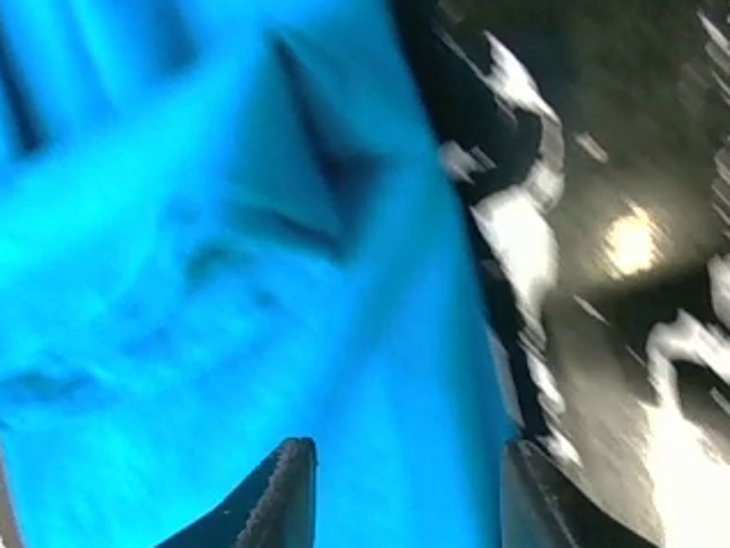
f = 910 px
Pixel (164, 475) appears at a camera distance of 208 mm.
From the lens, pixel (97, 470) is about 219 mm away.
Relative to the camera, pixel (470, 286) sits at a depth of 172 mm.
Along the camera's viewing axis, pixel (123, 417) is 212 mm out.
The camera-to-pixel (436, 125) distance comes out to 176 mm.
